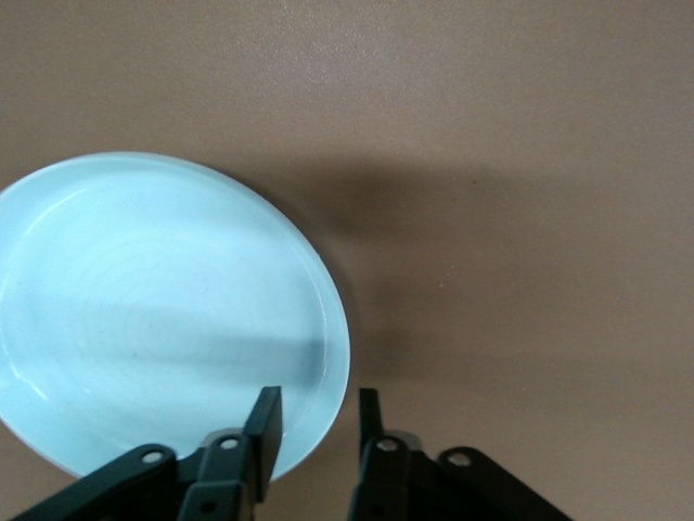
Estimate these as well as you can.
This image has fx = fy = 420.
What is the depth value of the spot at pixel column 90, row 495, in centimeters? 9.7 cm
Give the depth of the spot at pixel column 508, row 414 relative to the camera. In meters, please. 0.227 m
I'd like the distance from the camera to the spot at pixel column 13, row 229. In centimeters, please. 19.6 cm
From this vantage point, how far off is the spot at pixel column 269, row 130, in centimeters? 18.4 cm
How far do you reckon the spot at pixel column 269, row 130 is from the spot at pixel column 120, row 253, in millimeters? 94 mm
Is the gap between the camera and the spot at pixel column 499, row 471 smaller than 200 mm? yes
